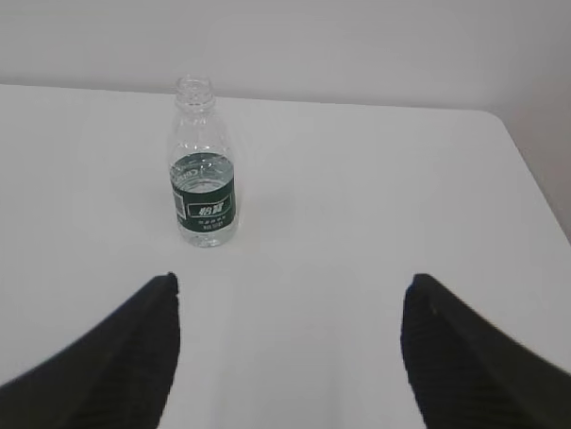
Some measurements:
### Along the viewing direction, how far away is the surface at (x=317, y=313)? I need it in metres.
0.429 m, roughly.

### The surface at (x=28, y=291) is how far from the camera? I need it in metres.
About 0.433 m.

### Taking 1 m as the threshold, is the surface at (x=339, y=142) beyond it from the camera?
no

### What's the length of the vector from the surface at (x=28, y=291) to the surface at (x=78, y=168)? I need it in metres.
It's about 0.174 m.

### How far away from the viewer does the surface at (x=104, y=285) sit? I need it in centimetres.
Looks like 44.1 cm.

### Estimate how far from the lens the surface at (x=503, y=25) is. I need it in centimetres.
Maybe 60.1 cm.

